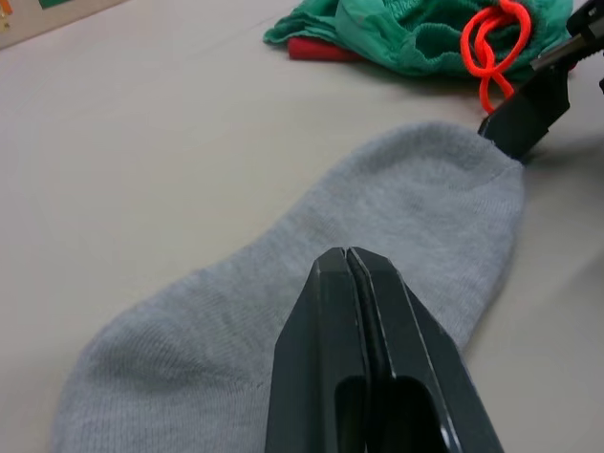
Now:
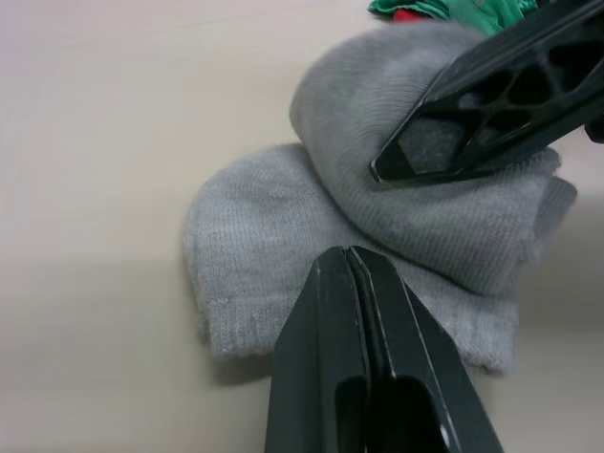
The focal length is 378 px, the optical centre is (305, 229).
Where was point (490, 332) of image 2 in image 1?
hidden
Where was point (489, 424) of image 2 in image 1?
on the gripper
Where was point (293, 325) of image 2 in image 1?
on the gripper
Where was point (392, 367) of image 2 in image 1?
on the gripper
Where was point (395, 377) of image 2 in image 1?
on the gripper
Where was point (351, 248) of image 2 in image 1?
on the gripper
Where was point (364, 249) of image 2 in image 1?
on the gripper
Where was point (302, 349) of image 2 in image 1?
on the gripper
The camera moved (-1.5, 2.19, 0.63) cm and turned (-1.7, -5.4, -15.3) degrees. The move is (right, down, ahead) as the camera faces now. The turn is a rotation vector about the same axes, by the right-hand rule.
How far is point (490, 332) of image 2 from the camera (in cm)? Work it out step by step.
In image 1: hidden, so can't triangulate
Depth by eye ~ 8.9 cm
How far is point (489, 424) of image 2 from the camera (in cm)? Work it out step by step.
In image 1: it moves with the camera, so can't triangulate
Depth by eye ~ 5.3 cm
